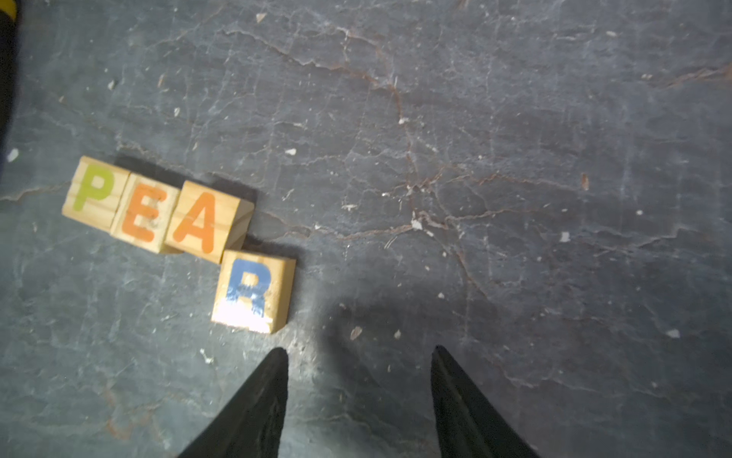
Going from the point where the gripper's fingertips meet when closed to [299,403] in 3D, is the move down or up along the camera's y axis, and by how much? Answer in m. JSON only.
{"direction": "down", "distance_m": 0.028}

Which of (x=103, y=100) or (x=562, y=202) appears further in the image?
(x=103, y=100)

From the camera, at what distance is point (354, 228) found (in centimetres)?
12.4

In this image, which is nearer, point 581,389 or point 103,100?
point 581,389

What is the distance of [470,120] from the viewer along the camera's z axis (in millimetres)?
123

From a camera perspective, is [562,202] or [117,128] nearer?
[562,202]

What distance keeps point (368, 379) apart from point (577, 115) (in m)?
0.148

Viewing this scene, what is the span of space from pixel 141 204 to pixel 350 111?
11.0 centimetres

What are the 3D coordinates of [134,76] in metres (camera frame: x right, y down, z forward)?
(-0.131, -0.079, 0.148)

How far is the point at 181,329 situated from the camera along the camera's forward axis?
0.129 meters

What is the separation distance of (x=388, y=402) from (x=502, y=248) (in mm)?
82

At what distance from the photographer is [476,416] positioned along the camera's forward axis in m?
0.064

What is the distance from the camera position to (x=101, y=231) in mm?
140

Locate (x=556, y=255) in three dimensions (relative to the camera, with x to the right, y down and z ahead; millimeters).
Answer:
(86, 14, 112)

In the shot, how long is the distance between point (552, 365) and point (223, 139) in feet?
0.608

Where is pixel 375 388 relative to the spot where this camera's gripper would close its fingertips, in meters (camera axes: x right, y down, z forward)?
(0.006, 0.019, 0.020)

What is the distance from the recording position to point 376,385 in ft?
0.379

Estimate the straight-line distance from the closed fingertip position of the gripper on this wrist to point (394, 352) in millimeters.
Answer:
26

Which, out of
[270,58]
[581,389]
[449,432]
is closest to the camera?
[449,432]

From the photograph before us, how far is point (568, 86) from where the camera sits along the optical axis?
119 mm

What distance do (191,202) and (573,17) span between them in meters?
0.199

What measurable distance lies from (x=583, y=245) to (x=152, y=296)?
0.682 ft

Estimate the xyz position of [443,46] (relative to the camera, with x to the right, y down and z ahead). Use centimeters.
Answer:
(4.2, -8.2, 12.8)

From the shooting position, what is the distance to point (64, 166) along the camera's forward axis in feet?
0.485

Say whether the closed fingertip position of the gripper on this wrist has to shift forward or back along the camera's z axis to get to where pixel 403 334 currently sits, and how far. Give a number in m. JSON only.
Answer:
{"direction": "forward", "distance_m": 0.021}

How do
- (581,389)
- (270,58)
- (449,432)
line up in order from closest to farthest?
(449,432)
(581,389)
(270,58)

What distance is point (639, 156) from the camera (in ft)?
0.370
